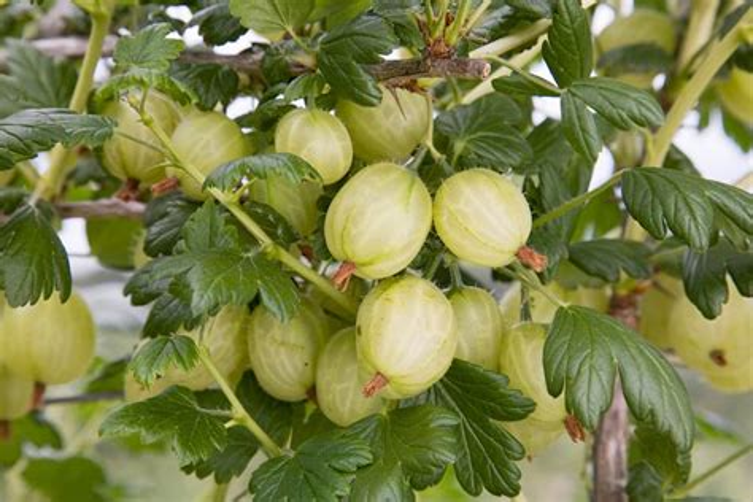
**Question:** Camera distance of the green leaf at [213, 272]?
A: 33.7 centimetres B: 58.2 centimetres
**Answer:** A

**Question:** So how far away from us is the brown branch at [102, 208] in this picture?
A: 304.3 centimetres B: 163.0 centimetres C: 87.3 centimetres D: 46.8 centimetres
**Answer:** D

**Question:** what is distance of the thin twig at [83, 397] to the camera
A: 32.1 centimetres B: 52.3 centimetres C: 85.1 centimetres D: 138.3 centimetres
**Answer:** B

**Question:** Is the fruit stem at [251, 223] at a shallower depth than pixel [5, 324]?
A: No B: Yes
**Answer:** B

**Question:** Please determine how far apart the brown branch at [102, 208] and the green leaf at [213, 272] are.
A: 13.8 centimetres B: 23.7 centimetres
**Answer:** A

